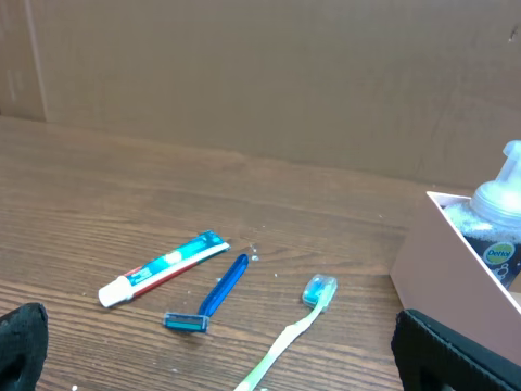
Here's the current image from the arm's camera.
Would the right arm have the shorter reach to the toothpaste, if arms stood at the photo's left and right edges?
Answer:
no
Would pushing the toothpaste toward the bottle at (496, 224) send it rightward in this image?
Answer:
yes
